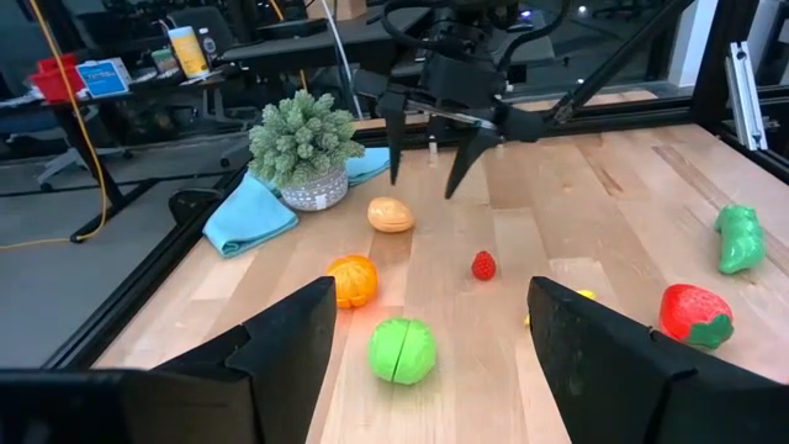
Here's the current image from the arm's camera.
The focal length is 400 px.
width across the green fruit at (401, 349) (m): 0.049
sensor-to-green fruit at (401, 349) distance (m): 0.283
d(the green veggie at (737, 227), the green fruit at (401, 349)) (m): 0.319
